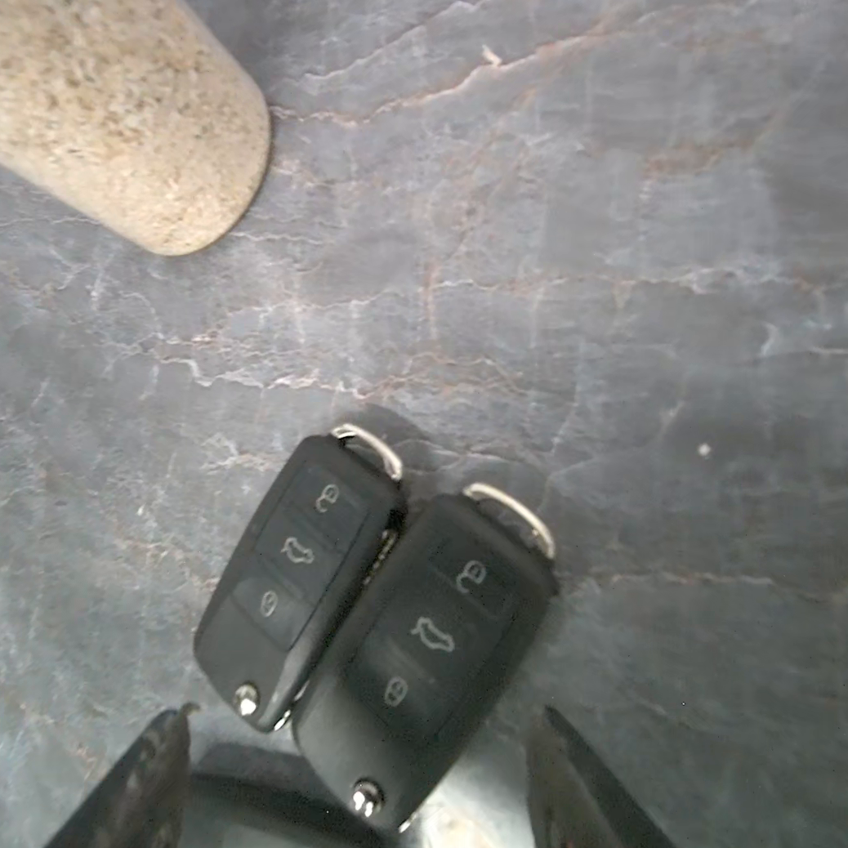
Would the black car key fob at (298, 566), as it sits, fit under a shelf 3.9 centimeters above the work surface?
yes
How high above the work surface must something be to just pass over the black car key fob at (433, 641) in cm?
Its top is 1.8 centimeters up.
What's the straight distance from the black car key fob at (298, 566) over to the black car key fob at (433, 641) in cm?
Approximately 3.5 centimeters.
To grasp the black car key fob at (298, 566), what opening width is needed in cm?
Around 3.1 centimeters, I'd say.
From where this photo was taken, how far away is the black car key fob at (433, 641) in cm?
I'd estimate 11.1 centimeters.
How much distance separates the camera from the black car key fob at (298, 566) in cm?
The depth is 12.7 centimeters.
